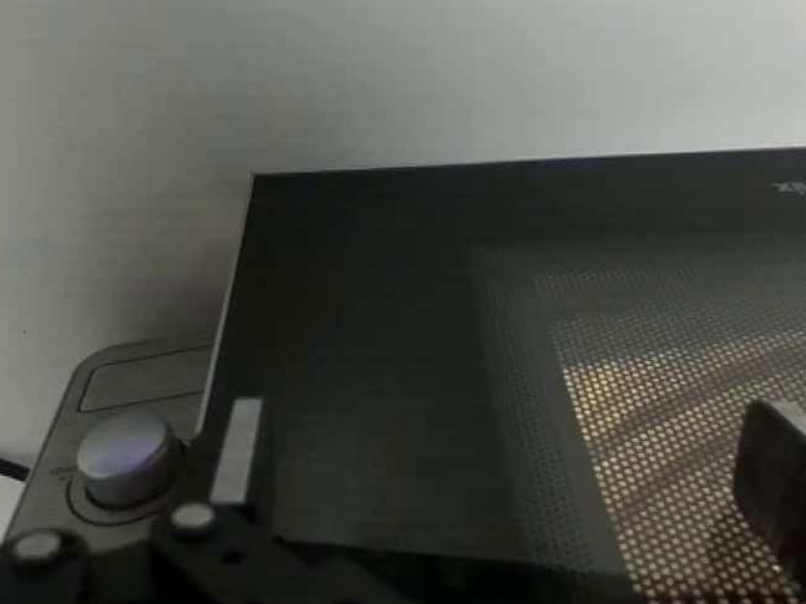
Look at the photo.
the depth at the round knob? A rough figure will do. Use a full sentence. Relative to the camera, the round knob sits at a depth of 26 centimetres.
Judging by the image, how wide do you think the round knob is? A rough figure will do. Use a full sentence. A gripper closing on the round knob needs an opening of about 3 centimetres.
